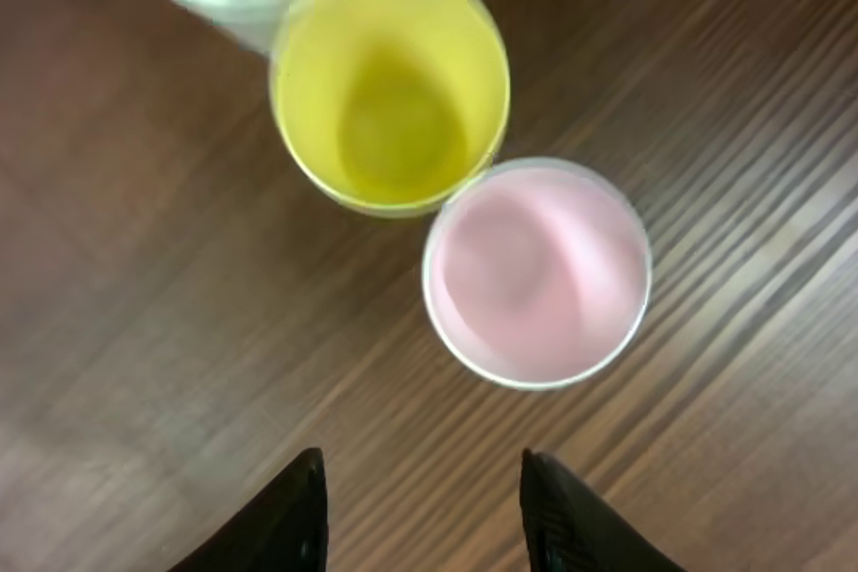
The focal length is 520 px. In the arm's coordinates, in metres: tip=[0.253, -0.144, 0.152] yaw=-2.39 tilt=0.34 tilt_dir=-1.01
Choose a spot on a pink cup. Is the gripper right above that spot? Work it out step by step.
Pink cup: pixel (539, 247)
Going straight down, the gripper lands at: (416, 322)
Gap right in the image ≈ 0.060 m
Gap up in the image ≈ 0.038 m
Image right, in the arm's axes = (cos(yaw), sin(yaw)) = (cos(-2.39), sin(-2.39)) = (-0.731, -0.683)
Image up, in the arm's axes = (-sin(yaw), cos(yaw)) = (0.683, -0.731)
Move = gap right × image right + gap up × image up = 0.060 × (-0.731, -0.683) + 0.038 × (0.683, -0.731) = (-0.018, -0.069) m
Target = tip + move = (0.253, -0.144) + (-0.018, -0.069) = (0.235, -0.213) m
Length of the move = √((-0.018)² + (-0.069)²) = 0.071 m
Lined up (within 0.02 m)? 0.071 ≥ 0.02, so no
